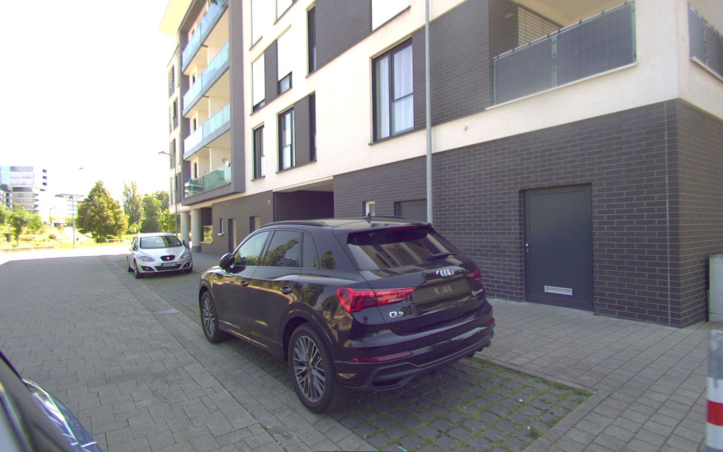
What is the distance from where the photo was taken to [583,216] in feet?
19.8

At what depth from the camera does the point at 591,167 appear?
580cm

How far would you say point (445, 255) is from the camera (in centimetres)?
311

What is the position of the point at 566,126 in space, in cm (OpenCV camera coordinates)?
(339, -154, 605)

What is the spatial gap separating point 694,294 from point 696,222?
95cm

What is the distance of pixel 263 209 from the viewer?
15932 mm

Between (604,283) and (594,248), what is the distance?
56cm

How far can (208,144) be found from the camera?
20886 mm

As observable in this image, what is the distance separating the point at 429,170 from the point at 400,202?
4.94 ft

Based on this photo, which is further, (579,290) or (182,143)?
(182,143)

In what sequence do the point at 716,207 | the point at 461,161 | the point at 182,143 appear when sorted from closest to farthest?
the point at 716,207
the point at 461,161
the point at 182,143

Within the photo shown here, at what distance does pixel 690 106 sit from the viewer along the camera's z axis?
514cm

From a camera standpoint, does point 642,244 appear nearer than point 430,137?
Yes

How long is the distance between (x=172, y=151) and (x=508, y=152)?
31.0 metres

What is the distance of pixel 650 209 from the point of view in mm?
5221

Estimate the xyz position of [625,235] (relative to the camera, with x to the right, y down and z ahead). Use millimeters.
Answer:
(3921, 152, 5467)

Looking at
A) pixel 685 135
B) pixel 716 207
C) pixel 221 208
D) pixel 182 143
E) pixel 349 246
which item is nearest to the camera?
pixel 349 246

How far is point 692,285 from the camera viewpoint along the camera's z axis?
4.97m

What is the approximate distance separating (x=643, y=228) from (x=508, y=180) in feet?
7.20

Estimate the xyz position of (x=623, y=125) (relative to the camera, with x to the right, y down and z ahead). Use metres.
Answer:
(3.88, -1.40, 5.45)

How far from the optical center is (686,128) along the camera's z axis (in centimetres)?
501

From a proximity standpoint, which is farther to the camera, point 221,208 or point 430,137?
point 221,208

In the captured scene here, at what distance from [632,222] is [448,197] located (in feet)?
11.0
